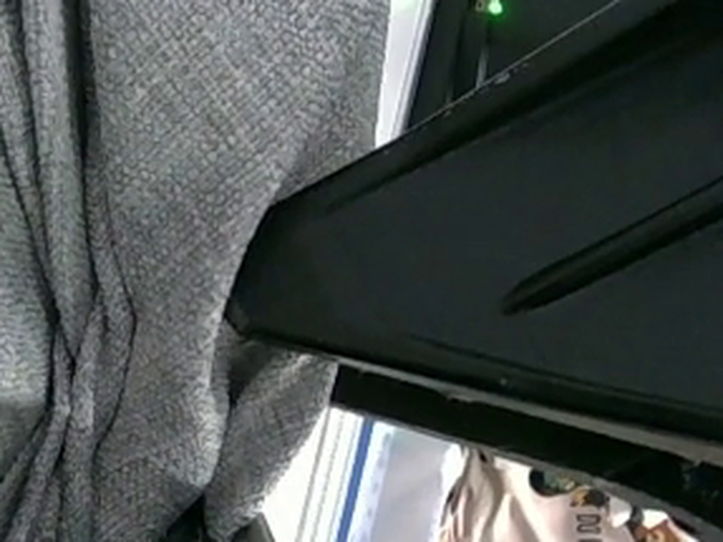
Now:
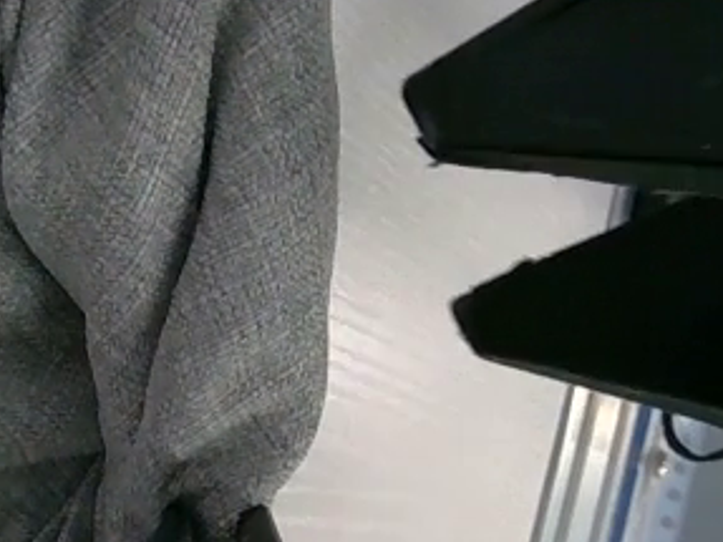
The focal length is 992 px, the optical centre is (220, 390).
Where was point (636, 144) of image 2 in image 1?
moved
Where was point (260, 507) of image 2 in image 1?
on the gripper
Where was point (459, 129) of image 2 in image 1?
moved
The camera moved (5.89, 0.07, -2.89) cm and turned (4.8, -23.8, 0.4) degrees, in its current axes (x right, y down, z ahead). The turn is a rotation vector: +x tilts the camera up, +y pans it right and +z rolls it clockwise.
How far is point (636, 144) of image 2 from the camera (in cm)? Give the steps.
Match in image 1: it moved, so can't triangulate
Depth by eye ≈ 10.7 cm
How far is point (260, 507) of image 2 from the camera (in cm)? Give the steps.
Match in image 1: it moves with the camera, so can't triangulate
Depth by eye ≈ 14.0 cm
